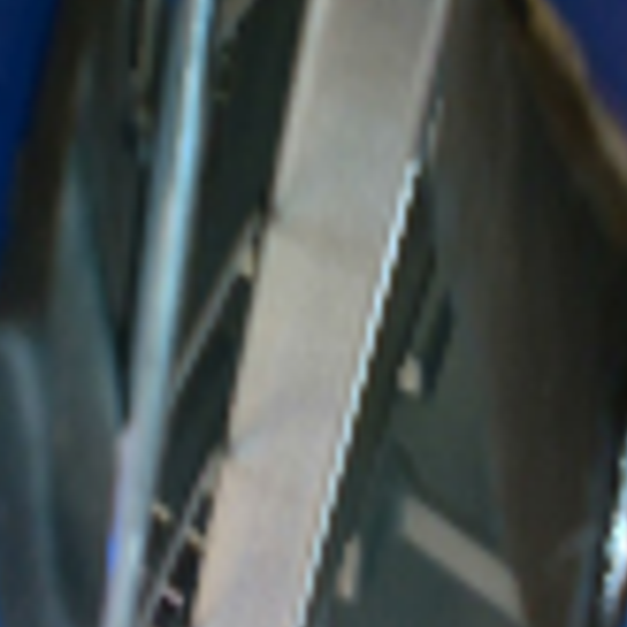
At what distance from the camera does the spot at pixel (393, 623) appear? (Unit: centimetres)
20.5 centimetres
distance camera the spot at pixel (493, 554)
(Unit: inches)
8.3 inches
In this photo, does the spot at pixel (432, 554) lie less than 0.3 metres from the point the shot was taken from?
yes
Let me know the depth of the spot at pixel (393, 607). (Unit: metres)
0.205 metres
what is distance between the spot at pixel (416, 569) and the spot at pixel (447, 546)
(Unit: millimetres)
8 millimetres
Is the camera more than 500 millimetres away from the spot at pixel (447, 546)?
no
